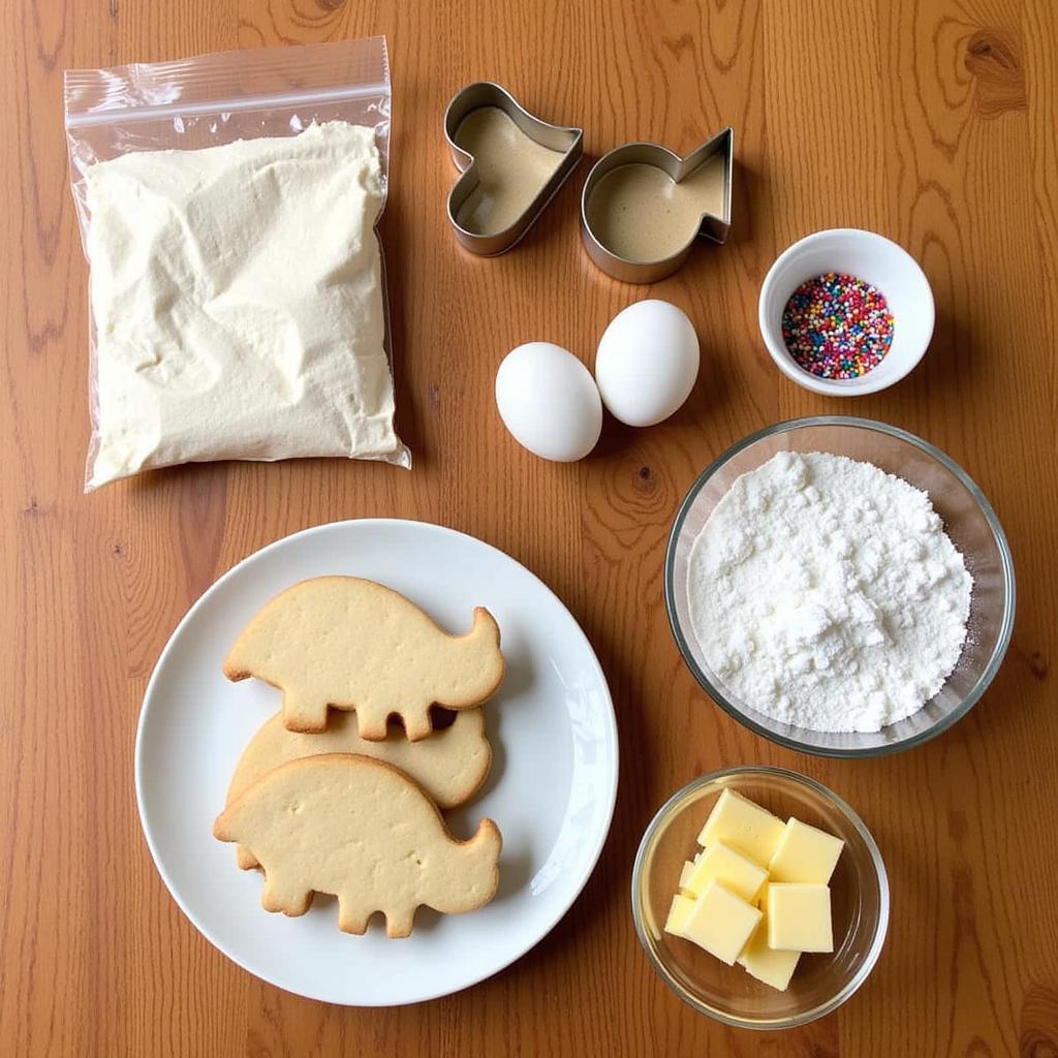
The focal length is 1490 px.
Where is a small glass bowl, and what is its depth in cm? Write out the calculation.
Pixel: (957, 524)
Edge pixels: (715, 464), (995, 673)
Apparent size = sqrt((995 - 715)^2 + (673 - 464)^2) = 349 px
Physical size: about 15.6 cm
Depth = focal length * physical size / apparent size = 1490 * 15.6 / 349 = 66.6 cm
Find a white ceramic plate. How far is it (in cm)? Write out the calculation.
Pixel: (517, 790)
Edge pixels: (144, 825), (610, 714)
Apparent size = sqrt((610 - 144)^2 + (825 - 714)^2) = 479 px
Physical size: about 22.0 cm
Depth = focal length * physical size / apparent size = 1490 * 22.0 / 479 = 68.4 cm
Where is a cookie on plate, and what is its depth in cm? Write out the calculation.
Pixel: (359, 842)
Edge pixels: (225, 808), (498, 880)
Apparent size = sqrt((498 - 225)^2 + (880 - 808)^2) = 282 px
Physical size: about 12.5 cm
Depth = focal length * physical size / apparent size = 1490 * 12.5 / 282 = 66.0 cm
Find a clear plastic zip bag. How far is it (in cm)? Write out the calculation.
Pixel: (236, 256)
Edge pixels: (232, 456), (239, 53)
Apparent size = sqrt((239 - 232)^2 + (456 - 53)^2) = 403 px
Physical size: about 18.9 cm
Depth = focal length * physical size / apparent size = 1490 * 18.9 / 403 = 69.9 cm
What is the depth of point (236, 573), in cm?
68.1
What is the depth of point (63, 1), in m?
0.73
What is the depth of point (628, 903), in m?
0.68
